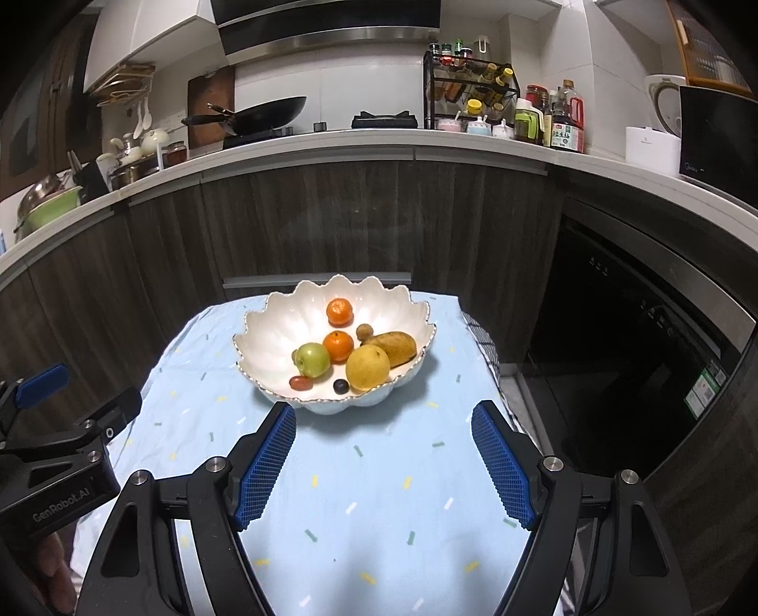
(1) Between the light blue cloth and the white scalloped bowl, which is further from where the shot was taken? Return JSON.
Solution: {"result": "white scalloped bowl"}
(2) Looking at the green apple, how wide is it, in mm? Return JSON.
Solution: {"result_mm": 47}
(3) Need depth of the green apple from the camera. In mm, please. Return JSON.
Solution: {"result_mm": 372}
(4) Please compute the straight-line distance between the light blue cloth at (385, 516) and the green apple at (311, 358). In mm, please. Return JSON.
Solution: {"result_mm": 216}
